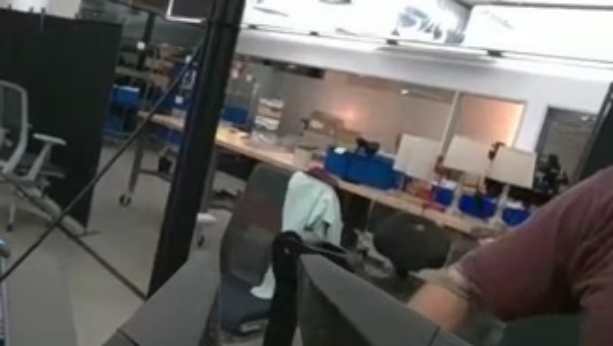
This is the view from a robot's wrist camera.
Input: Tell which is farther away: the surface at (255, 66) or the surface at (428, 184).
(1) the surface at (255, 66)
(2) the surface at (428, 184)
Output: 1
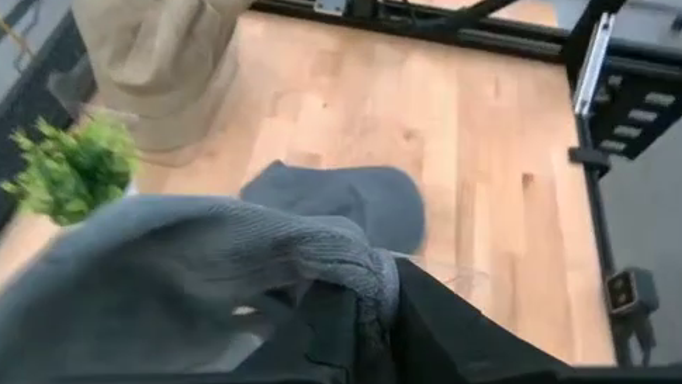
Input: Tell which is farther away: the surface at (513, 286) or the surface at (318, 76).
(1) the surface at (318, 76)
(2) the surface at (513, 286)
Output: 1
